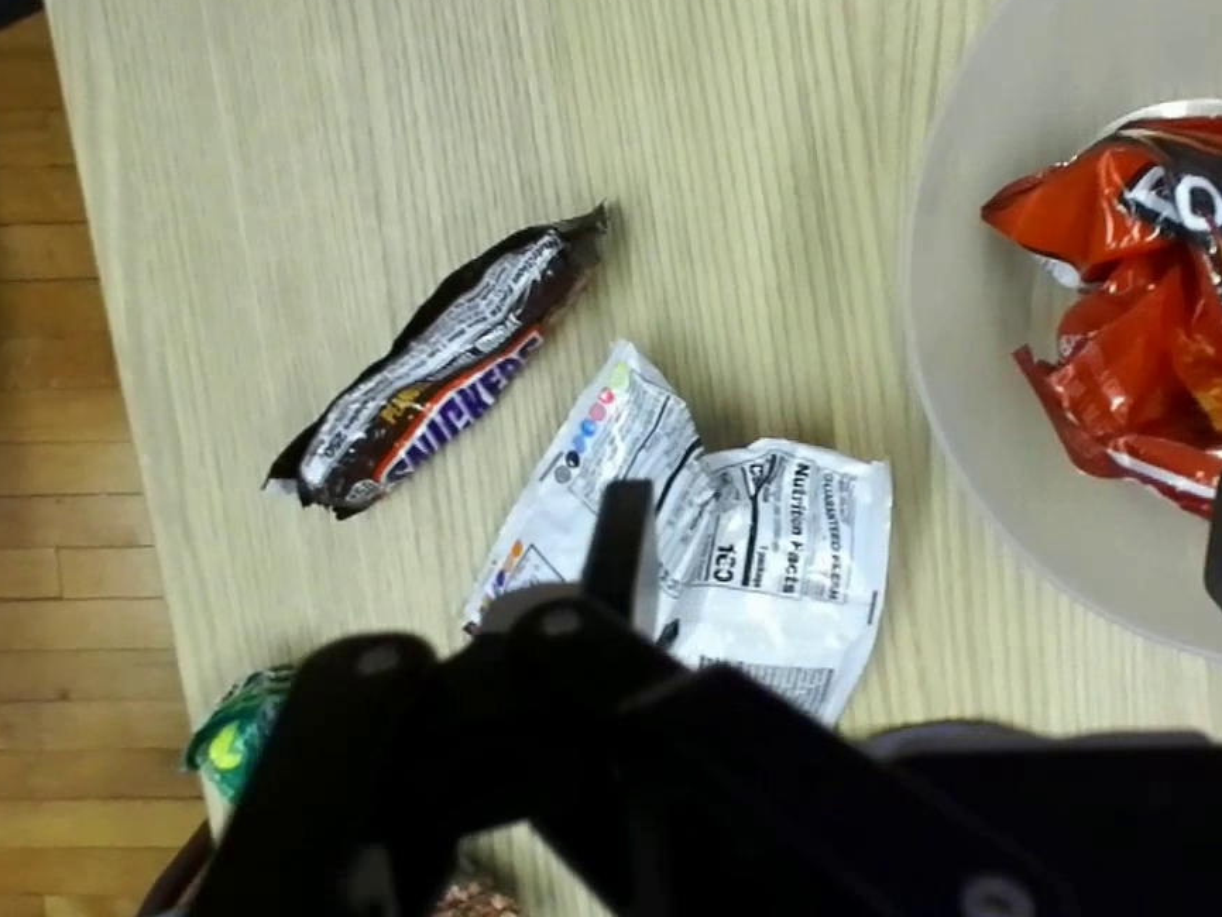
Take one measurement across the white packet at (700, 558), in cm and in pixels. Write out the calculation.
Real size ≈ 12.1 cm
Opposite edges: (532, 479), (873, 640)
Size in pixels = √((873 − 532)² + (640 − 479)²) = 377 px
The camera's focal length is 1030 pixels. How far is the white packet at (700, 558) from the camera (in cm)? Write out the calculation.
Depth = focal length × real size ÷ size in pixels = 1030 × 12.1 ÷ 377 = 33.1 cm
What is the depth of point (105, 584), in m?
1.070
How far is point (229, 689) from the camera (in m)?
0.377
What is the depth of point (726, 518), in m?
0.323
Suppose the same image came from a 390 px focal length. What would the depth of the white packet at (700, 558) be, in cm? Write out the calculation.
Depth = focal length × real size ÷ size in pixels = 390 × 12.1 ÷ 377 = 12.5 cm
